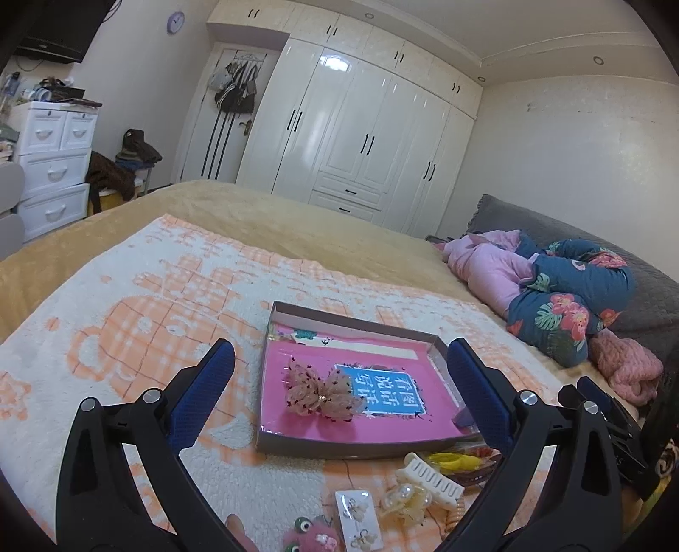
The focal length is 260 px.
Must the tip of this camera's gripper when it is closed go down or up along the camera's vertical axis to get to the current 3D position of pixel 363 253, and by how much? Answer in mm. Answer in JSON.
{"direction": "up", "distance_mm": 98}

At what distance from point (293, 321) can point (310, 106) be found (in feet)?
8.372

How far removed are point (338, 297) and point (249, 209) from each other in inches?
27.78

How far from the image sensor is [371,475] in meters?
0.196

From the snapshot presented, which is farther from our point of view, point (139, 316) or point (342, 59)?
point (342, 59)

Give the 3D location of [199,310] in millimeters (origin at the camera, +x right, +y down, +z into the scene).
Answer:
(-203, 58, 340)

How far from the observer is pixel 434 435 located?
0.873 ft

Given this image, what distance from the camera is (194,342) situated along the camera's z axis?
27.9cm

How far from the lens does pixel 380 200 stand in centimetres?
276.8

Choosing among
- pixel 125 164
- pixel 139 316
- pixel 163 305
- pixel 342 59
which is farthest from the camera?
pixel 342 59

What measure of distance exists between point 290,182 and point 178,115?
64.87 inches

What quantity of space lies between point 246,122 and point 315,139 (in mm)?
964

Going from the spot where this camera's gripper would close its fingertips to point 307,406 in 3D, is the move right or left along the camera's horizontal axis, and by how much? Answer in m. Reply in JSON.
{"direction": "left", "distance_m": 0.031}

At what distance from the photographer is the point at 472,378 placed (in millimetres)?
83

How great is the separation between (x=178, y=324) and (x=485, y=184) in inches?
112.06

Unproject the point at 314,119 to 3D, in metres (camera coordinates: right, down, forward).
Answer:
(-0.251, -1.517, 2.324)

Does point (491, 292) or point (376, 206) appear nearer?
point (491, 292)

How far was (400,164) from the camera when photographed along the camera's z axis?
264.6 cm

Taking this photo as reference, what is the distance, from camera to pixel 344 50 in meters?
2.033

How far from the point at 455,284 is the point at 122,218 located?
121.2 cm

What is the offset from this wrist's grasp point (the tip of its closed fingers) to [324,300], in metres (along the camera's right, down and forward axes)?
(-0.028, 0.024, 0.384)

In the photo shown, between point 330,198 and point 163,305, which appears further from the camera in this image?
point 330,198

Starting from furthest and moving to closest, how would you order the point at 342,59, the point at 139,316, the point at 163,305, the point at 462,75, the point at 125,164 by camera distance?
the point at 462,75 > the point at 342,59 > the point at 125,164 > the point at 163,305 > the point at 139,316

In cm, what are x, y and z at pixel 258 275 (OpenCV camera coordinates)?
(-16.2, 1.0, 50.7)

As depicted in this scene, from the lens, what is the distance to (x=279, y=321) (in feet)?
1.272

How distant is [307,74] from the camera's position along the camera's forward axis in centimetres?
210.0

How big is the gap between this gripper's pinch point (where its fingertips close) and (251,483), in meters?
0.160
